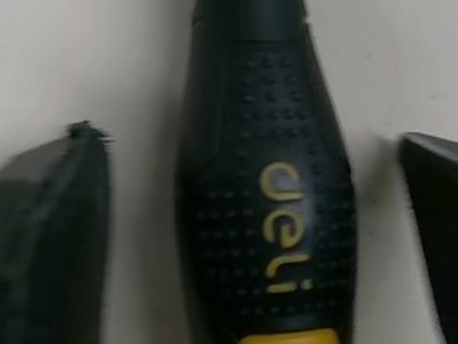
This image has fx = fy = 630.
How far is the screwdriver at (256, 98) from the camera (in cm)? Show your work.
Real size ≈ 2.1 cm
Edge pixels: (185, 98), (328, 98)
Apparent size = 328 − 185 = 143 px
Depth = focal length × real size ÷ apparent size = 630 × 2.1 ÷ 143 = 9.3 cm
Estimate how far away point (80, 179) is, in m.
0.087
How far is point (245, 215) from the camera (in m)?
0.085
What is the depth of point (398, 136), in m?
0.108
